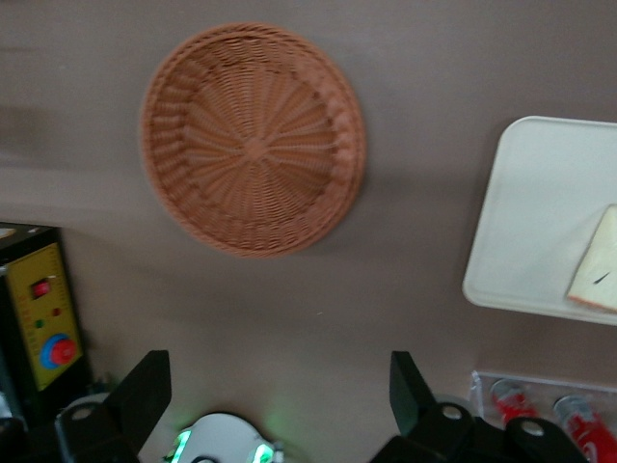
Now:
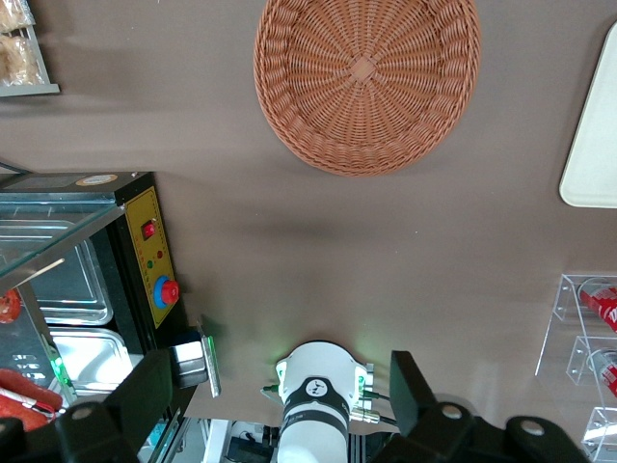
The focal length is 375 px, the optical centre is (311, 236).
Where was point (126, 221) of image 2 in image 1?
[7, 282]
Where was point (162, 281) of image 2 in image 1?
[55, 340]
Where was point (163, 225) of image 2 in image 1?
[67, 281]
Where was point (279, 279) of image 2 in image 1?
[183, 345]
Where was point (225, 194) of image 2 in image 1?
[128, 256]
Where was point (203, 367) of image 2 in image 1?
hidden
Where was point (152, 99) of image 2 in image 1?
[58, 159]
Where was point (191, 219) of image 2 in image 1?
[96, 277]
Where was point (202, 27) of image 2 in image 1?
[104, 96]
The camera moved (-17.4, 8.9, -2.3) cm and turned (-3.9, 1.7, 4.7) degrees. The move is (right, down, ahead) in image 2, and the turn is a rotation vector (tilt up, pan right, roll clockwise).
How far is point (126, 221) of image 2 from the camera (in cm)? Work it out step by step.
Same point in image 1: (7, 282)
Lens distortion: small
Corrected for the turn = (7, 282) rotated by (3.9, -1.7, -4.7) degrees = (-5, 283)
Parallax in x = -5 - 126 = -131 px
Pixels from centre = -5 - 311 = -316 px
Depth = (focal length × move right - pixels from centre × move ahead) / parallax = (375 × (-17.4) - (-316) × (-2.3)) / (-131) = (-6525 - 726.8) / (-131) = -7251.8 / (-131) = 55.4 cm
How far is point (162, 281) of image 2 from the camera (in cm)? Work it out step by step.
Same point in image 1: (55, 340)
Lens distortion: small
Corrected for the turn = (55, 340) rotated by (3.9, -1.7, -4.7) degrees = (52, 336)
Parallax in x = 52 - 162 = -110 px
Pixels from centre = 52 - 311 = -259 px
Depth = (focal length × move right - pixels from centre × move ahead) / parallax = (375 × (-17.4) - (-259) × (-2.3)) / (-110) = (-6525 - 595.7) / (-110) = -7120.7 / (-110) = 64.7 cm
